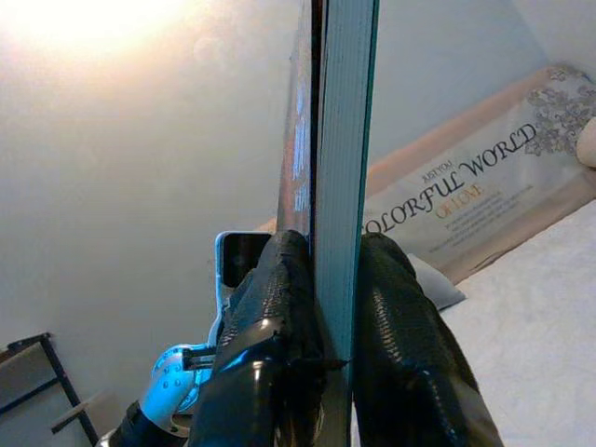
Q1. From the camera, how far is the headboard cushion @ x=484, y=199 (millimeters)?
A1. I'd say 1177 mm.

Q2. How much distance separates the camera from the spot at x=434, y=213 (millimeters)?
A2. Its depth is about 1193 mm.

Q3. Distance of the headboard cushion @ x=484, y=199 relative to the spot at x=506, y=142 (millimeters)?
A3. About 210 mm.

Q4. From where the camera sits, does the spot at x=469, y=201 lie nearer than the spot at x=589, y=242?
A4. no

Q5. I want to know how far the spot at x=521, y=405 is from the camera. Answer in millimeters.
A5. Around 534 mm.

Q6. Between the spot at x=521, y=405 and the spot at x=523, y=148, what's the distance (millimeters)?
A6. Straight line: 920 mm.

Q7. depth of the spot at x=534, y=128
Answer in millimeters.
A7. Maybe 1207 mm.

